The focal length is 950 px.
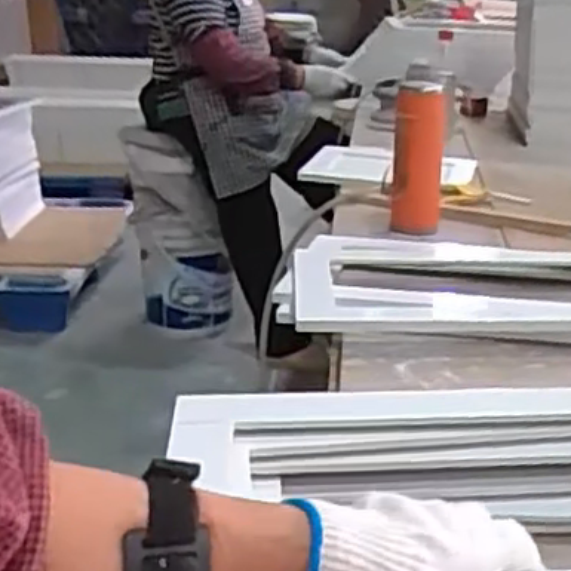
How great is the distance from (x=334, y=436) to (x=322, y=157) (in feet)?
3.628

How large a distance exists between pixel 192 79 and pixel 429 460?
1928 mm

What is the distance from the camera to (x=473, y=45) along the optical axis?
6.333ft

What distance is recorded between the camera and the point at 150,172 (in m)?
2.523

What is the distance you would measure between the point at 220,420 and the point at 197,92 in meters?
1.947

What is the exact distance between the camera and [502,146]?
1804mm

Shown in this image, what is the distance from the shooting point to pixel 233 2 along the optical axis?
2.392 meters

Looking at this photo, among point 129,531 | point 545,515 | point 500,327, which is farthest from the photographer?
point 500,327

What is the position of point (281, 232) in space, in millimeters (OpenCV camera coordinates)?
(-7, -142, 2588)

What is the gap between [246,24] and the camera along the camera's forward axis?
241.4 centimetres

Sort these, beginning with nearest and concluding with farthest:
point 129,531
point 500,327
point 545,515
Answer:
1. point 129,531
2. point 545,515
3. point 500,327

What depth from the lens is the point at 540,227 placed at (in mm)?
1351

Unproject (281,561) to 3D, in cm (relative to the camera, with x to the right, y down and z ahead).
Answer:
(-0.2, 11.6, 40.0)

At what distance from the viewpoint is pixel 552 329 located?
0.947 m

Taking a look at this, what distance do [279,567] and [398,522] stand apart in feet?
0.207

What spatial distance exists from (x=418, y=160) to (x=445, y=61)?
767 mm

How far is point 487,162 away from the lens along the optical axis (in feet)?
5.713

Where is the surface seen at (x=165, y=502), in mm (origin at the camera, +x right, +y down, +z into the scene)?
(-48, 89, 398)

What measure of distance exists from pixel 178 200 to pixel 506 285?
1.535 metres

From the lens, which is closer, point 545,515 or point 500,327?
point 545,515

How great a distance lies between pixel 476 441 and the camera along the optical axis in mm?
659
